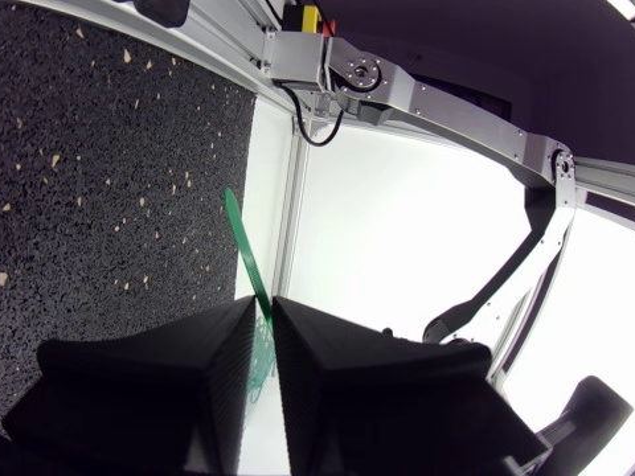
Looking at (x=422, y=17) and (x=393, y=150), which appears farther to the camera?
(x=422, y=17)

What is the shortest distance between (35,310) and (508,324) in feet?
3.423

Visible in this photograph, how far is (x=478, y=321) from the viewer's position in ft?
0.967

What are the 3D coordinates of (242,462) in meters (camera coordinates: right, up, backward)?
(-0.144, -0.517, -0.532)

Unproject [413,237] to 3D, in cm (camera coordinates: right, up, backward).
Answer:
(25.1, 0.0, -75.8)

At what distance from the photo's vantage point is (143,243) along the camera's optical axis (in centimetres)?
17.7

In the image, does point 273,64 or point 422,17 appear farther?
point 422,17

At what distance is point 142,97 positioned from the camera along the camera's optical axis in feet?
0.458

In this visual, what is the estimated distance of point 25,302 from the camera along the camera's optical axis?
83mm

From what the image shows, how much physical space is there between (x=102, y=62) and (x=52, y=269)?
0.345ft

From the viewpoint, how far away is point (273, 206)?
617 mm

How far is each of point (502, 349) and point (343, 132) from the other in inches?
32.07

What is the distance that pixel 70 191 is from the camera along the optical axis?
4.12 inches

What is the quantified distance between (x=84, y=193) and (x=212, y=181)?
158 mm

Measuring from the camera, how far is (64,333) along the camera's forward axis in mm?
109

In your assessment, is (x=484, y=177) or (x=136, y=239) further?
(x=484, y=177)

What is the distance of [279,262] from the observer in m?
0.777
